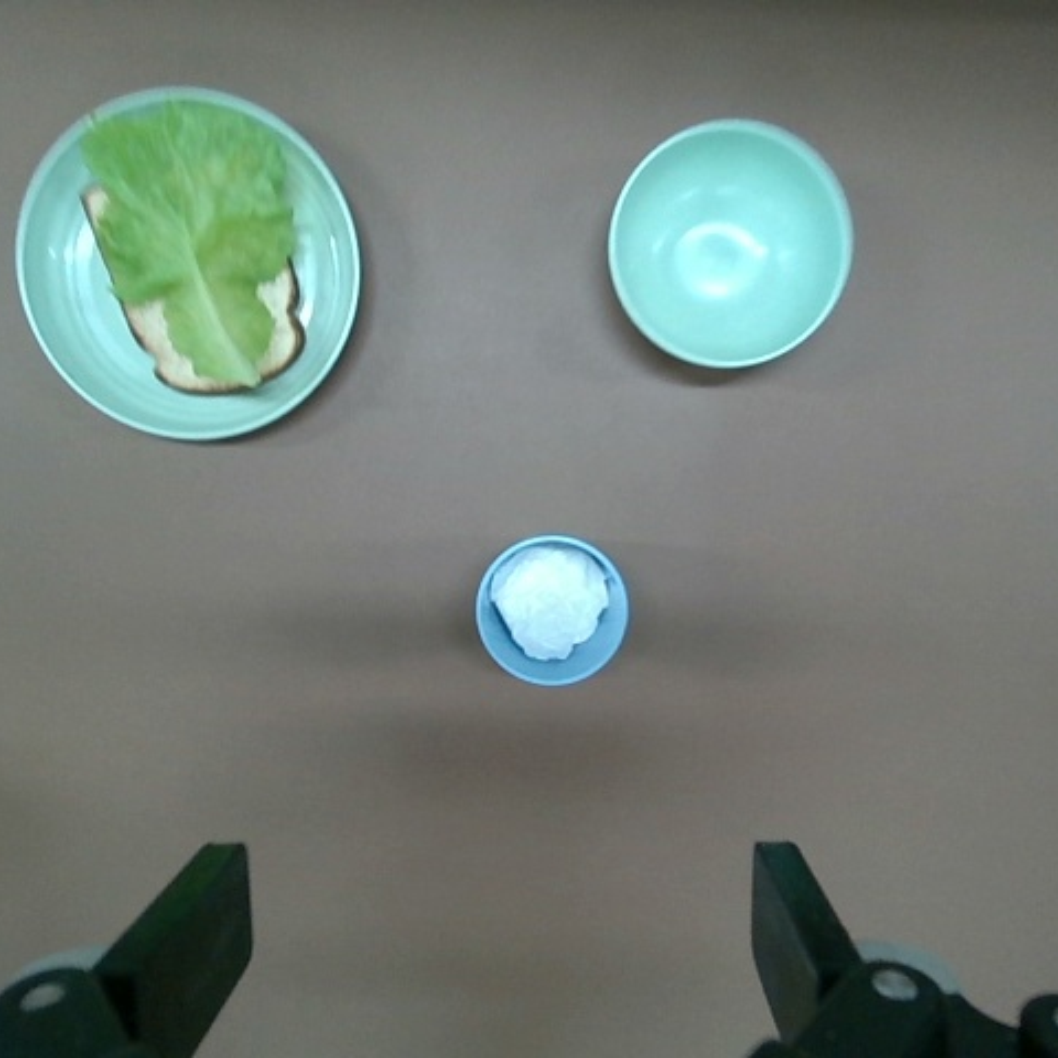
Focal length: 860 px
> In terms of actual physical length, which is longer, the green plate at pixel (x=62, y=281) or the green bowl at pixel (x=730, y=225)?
The green plate.
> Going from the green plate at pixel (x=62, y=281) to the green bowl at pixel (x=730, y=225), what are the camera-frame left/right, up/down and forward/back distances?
Right by 40.0 centimetres, up by 3.4 centimetres and forward by 0.6 centimetres.
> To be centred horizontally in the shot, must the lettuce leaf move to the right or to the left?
Right.
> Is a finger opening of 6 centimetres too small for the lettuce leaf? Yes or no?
Yes.
